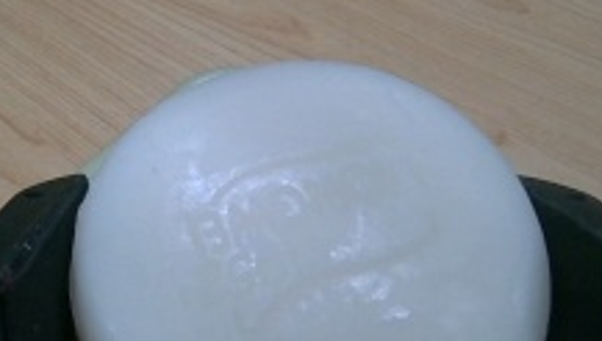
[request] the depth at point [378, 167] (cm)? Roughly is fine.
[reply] ~8 centimetres
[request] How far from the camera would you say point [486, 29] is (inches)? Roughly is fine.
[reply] ~9 inches
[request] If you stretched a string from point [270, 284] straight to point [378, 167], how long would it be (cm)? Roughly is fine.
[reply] ~2 centimetres
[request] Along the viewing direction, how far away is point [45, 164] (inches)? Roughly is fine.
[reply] ~7 inches
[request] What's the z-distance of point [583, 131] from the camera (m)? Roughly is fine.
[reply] ~0.20 metres
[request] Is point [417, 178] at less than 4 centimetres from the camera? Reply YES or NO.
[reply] NO
